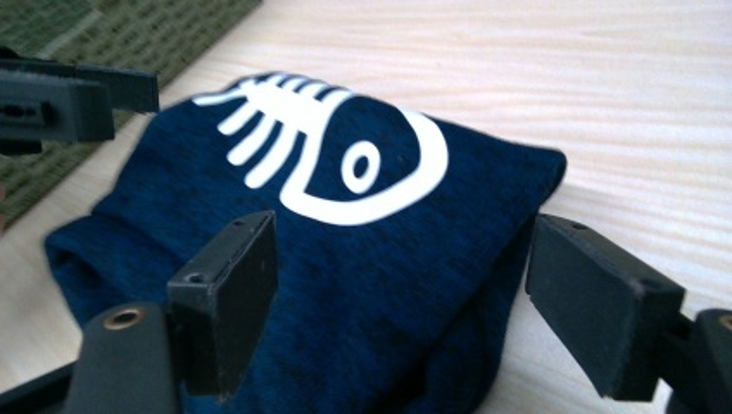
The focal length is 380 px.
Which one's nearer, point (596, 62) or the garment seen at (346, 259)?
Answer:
the garment seen at (346, 259)
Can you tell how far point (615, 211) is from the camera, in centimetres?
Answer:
15.9 centimetres
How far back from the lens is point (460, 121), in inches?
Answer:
8.5 inches
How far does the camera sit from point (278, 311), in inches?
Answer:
5.1 inches
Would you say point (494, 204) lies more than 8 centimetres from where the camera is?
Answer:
yes
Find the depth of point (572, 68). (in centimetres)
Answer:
21.5 centimetres
